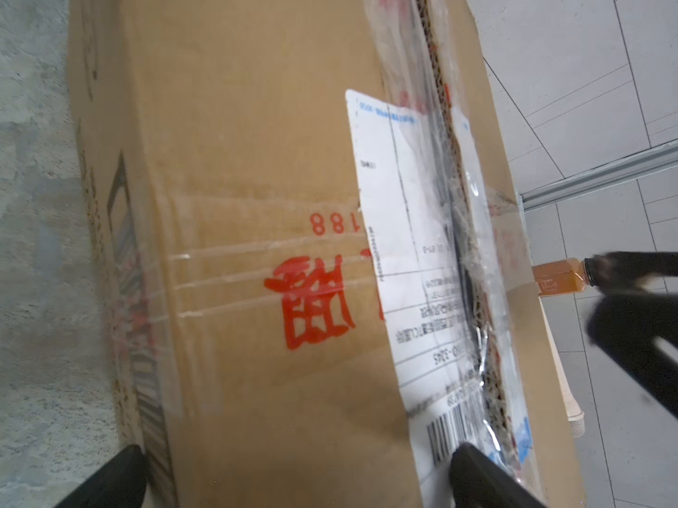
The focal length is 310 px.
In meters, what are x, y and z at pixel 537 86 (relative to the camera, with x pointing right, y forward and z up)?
(0.287, 0.534, 0.229)

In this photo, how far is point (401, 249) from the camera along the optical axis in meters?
0.099

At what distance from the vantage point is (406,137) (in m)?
0.115

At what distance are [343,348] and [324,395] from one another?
0.45 inches

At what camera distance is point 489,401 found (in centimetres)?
11.5

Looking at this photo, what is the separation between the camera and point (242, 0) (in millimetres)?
79

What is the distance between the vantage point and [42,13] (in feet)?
0.502

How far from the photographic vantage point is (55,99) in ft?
0.484

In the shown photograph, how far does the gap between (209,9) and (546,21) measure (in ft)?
1.674

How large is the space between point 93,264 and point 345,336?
0.139 metres

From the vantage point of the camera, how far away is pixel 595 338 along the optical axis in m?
0.108

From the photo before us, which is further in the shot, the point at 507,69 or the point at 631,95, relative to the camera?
the point at 631,95

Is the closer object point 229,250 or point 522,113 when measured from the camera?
point 229,250

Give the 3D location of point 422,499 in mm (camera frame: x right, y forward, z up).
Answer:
(22, 82, -61)

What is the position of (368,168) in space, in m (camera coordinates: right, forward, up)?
(0.007, 0.096, 0.023)

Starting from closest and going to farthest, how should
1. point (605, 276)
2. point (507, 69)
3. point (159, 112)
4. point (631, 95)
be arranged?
point (159, 112) < point (605, 276) < point (507, 69) < point (631, 95)

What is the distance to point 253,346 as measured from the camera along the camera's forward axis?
0.199 ft

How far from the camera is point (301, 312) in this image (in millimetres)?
70

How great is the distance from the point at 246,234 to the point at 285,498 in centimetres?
5.1

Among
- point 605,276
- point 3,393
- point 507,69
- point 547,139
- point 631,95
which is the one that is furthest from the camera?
point 547,139

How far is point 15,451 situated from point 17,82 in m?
0.158

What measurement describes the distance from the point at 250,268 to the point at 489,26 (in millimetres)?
504

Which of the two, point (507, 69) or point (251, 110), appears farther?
point (507, 69)
